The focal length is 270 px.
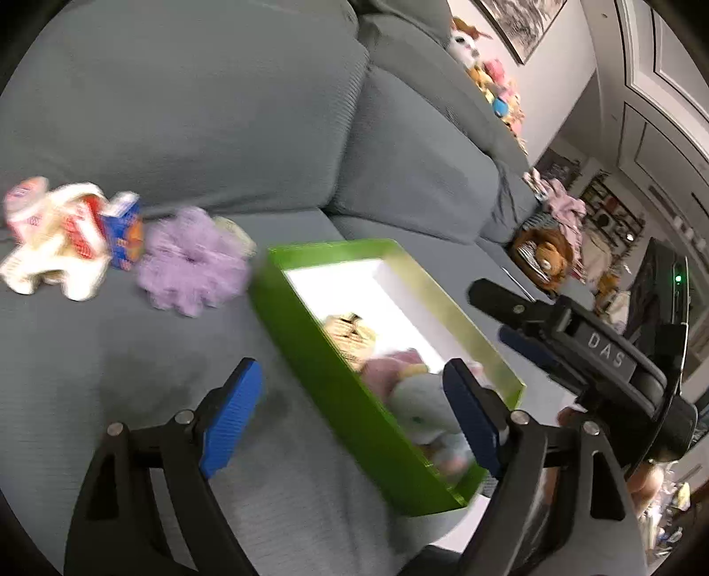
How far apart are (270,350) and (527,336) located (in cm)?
21.0

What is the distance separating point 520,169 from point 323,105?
123.7cm

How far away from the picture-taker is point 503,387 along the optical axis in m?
0.286

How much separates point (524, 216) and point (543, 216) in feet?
0.508

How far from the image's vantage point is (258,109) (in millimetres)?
283

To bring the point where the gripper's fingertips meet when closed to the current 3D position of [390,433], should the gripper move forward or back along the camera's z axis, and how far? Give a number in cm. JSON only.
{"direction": "forward", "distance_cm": 3.3}

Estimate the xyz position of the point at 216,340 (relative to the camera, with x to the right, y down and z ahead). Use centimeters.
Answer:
(-12.6, 4.5, 22.1)

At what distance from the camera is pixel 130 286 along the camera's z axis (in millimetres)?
210

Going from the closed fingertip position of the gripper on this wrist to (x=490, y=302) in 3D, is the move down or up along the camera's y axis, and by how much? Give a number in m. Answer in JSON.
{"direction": "up", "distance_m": 0.029}

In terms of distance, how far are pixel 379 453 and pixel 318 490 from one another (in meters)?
0.057

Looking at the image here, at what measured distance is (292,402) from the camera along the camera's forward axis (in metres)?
0.214

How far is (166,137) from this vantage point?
0.227 metres

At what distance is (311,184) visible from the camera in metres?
0.433

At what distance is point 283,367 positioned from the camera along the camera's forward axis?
0.234m

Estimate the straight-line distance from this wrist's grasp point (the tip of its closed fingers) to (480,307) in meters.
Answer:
0.074

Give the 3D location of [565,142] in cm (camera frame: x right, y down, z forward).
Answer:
(307.0, -217.2, 261.6)

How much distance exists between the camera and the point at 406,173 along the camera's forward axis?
0.535 meters

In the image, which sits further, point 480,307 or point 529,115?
point 529,115

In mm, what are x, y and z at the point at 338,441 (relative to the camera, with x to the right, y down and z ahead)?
(-14, 127, 206)

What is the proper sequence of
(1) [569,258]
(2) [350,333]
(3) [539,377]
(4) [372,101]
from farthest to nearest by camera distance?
(1) [569,258], (3) [539,377], (4) [372,101], (2) [350,333]

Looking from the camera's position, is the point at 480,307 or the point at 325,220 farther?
the point at 325,220

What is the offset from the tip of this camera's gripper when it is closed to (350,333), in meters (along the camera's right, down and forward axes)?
(-0.004, 0.007, 0.133)

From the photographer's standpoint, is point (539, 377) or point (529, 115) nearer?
point (539, 377)

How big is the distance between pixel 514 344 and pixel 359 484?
0.562 ft

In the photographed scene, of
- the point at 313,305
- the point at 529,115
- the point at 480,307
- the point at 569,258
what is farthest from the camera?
the point at 529,115

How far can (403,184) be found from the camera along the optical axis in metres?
0.551

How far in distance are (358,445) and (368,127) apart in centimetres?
49.8
